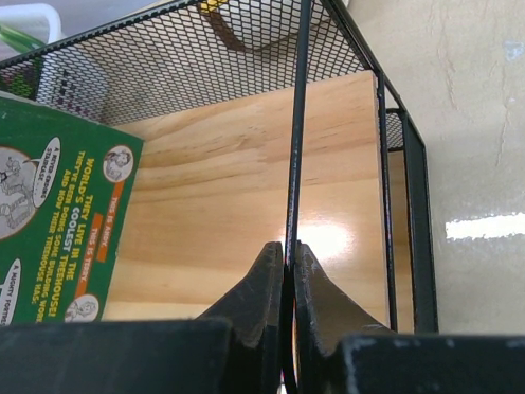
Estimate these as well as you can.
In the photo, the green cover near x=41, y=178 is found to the left of the gripper.
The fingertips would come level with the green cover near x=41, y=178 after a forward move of 5.4 cm.
